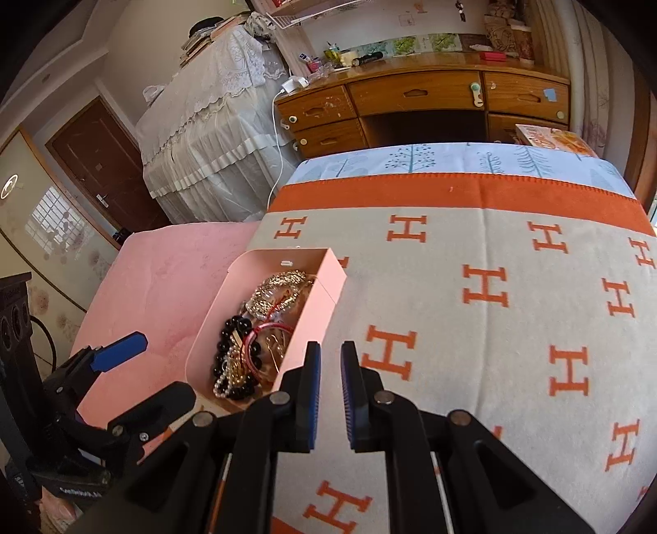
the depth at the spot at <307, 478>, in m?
0.169m.
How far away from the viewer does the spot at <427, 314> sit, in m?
0.215m.
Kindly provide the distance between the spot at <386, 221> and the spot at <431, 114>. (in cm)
81.5cm.
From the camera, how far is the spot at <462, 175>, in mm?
295mm.
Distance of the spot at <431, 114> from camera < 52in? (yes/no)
Yes.
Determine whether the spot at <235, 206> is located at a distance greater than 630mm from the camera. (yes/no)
Yes.
